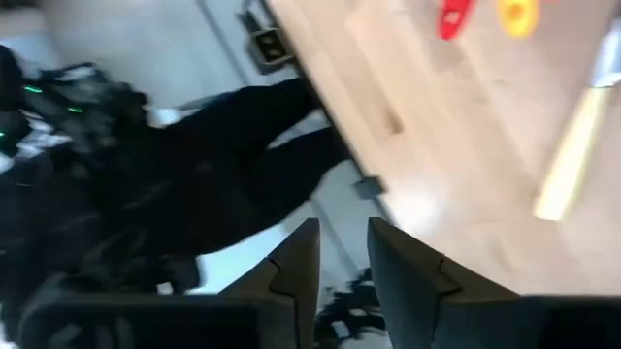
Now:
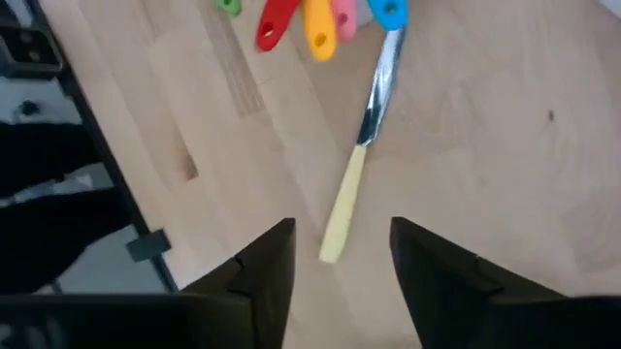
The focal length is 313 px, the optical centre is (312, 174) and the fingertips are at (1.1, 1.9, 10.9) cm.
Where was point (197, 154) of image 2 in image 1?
[400, 112]
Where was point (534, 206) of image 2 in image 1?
out of view
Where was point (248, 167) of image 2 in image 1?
[451, 120]
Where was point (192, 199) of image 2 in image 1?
[400, 151]
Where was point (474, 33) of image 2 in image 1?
out of view
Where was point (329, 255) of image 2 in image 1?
[549, 213]
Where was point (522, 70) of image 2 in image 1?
out of view
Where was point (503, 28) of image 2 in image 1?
out of view
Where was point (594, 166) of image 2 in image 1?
out of view
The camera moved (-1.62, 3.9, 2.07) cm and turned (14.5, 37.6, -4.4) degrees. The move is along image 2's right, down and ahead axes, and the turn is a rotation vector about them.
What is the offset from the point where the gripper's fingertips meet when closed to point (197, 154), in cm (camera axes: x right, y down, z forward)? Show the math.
Match in image 1: (400, 112)
Lens distortion: small
With the camera's turn undone = (400, 112) rotated by (-14.5, -37.6, 4.4) degrees = (187, 193)
Parallax in y = 193 - 154 = 39 px
Pixels from centre = 193 - 174 = 19 px
Depth = (focal length * move down - pixels from centre * move ahead) / parallax = (313 * 3.9 - 19 * 2.07) / 39 = (1220.7 - 39.33) / 39 = 1181.37 / 39 = 30.3 cm
Right of the camera = (x - centre x) * depth / focal length = (197 - 312) * 30.3 / 313 = -11.1 cm
Down from the camera = (y - centre y) * depth / focal length = (154 - 174) * 30.3 / 313 = -1.9 cm
From the fingertips = (right, down, depth) - fingertips = (-11.1, -1.9, 30.3) - (1.1, 1.9, 10.9) = (-12.2, -3.8, 19.4) cm
Is that point where the fingertips would close? no
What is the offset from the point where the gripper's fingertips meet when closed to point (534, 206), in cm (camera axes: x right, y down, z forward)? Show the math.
Match in image 1: out of view, so can't triangulate
Estimated depth ~ 23.3 cm
Right of the camera ~ 16.8 cm
Down from the camera ~ 2.4 cm
From the fingertips = (right, down, depth) - fingertips = (16.8, 2.4, 23.3) - (1.1, 1.9, 10.9) = (15.7, 0.5, 12.4) cm
Is that point where the fingertips would close? no
